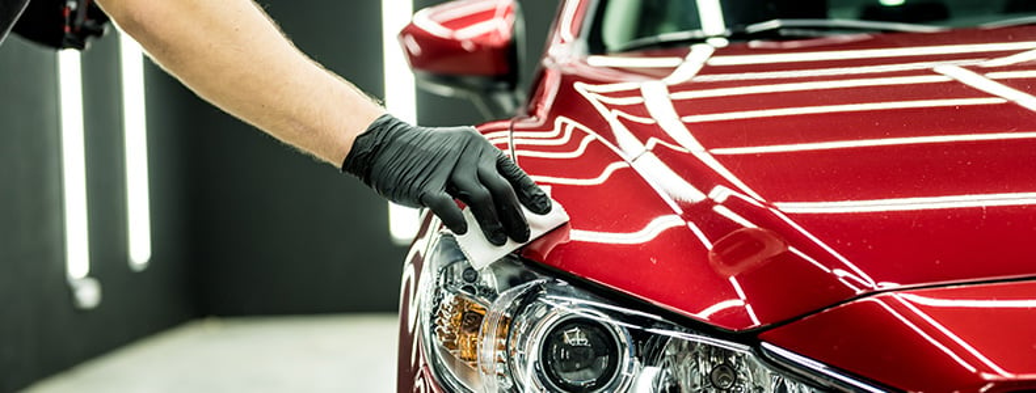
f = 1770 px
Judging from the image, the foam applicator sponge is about 0.1 metres long.
